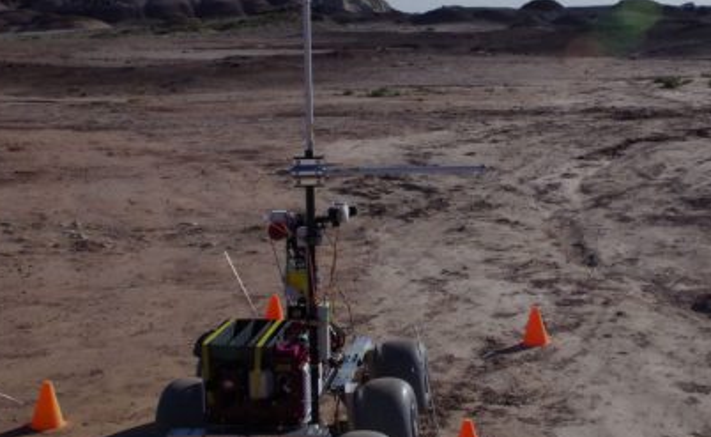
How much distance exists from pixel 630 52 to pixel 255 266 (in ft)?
140

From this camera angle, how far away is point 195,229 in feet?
45.3

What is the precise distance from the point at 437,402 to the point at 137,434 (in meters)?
2.62

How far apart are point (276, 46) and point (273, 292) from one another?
51.1 m

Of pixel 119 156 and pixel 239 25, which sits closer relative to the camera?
pixel 119 156

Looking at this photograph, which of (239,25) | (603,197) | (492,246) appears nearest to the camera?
(492,246)

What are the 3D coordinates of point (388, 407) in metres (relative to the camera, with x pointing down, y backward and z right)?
(1.11, -6.18, 0.20)

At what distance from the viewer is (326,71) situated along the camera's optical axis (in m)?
41.6

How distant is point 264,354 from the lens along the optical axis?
18.1ft

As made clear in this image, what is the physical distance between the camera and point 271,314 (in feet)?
30.2

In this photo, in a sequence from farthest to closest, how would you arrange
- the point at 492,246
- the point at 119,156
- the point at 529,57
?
the point at 529,57, the point at 119,156, the point at 492,246

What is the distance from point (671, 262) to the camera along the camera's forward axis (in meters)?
11.4

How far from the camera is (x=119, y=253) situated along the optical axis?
12549mm

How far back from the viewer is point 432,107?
2764 cm

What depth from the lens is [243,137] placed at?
73.3 feet

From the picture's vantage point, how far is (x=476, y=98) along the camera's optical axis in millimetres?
30046

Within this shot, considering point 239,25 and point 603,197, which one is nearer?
point 603,197

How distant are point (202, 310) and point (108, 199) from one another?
564 centimetres

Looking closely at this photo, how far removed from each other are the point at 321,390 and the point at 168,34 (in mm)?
71576

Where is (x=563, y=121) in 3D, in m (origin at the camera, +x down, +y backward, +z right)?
(-2.29, -24.03, 4.88)

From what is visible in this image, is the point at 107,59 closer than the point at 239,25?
Yes

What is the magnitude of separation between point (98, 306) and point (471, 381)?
4.12 m

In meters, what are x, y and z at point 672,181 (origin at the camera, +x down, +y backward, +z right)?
(-0.58, -15.92, 4.99)
